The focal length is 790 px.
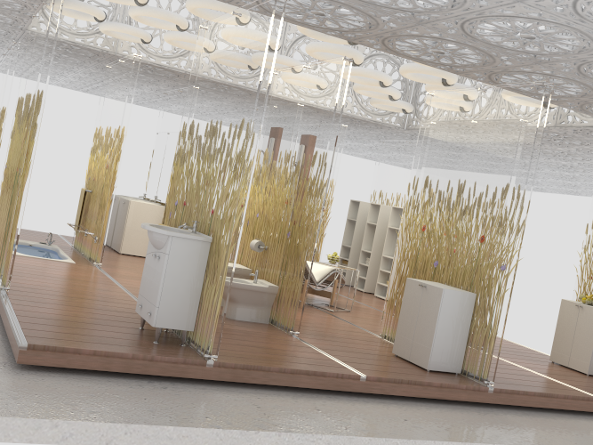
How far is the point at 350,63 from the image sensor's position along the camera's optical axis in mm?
7213

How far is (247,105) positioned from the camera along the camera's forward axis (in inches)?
220

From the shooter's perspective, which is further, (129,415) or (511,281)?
(511,281)

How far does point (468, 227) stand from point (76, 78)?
1070cm

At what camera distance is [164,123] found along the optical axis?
12.7 metres

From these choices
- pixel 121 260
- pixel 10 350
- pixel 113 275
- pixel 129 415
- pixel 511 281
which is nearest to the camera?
pixel 129 415

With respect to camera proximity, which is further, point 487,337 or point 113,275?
point 113,275

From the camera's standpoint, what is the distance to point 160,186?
40.0 feet

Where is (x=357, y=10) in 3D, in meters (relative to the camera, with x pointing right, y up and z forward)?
(0.49, 1.68, 6.23)

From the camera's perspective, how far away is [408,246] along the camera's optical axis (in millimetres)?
7986

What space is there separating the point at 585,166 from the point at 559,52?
7702 mm

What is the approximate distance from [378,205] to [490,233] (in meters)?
6.34

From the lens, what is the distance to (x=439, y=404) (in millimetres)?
6321

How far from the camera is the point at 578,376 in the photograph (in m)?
8.14

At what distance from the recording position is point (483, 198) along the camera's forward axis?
7.03 meters

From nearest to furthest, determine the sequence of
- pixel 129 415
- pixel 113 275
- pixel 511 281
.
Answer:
pixel 129 415, pixel 511 281, pixel 113 275

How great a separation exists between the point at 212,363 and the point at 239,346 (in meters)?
0.73

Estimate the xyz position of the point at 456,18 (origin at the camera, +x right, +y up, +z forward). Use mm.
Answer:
(1202, 1532, 5889)

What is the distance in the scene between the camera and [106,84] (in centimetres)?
1089

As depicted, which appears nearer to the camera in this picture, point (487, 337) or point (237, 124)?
point (237, 124)

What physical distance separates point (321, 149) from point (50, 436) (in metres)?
3.92

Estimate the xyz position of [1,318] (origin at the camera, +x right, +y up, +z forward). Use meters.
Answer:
(-2.38, -0.77, 6.42)

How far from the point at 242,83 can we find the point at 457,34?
6.10ft
